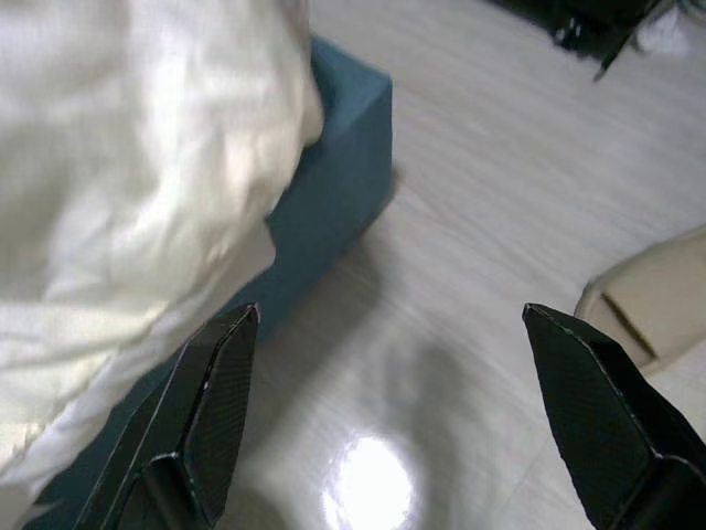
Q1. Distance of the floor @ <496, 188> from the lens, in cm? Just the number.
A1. 63.2

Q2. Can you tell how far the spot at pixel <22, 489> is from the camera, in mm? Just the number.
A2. 199

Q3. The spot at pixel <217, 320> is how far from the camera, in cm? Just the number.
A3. 9.9

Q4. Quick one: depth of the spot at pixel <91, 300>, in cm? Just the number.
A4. 18.0

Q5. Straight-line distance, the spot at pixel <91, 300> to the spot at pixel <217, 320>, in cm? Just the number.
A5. 11.2

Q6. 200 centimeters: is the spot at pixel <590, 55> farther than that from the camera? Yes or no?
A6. no

